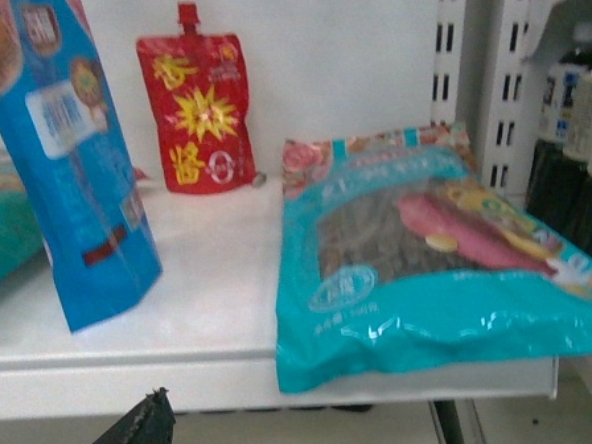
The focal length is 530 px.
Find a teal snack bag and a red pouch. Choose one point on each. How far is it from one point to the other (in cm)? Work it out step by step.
Teal snack bag: pixel (17, 15), depth: about 26.2 cm
Red pouch: pixel (193, 72), depth: about 49.8 cm
Difference across the image: about 7.5 cm
Depth difference = 49.8 - 26.2 = 23.6 cm
Distance = sqrt(difference across the image^2 + depth difference^2) = sqrt(7.5^2 + 23.6^2) = 24.8 cm
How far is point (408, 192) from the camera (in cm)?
40.0
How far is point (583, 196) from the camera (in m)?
0.455
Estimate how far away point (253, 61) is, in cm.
53.8
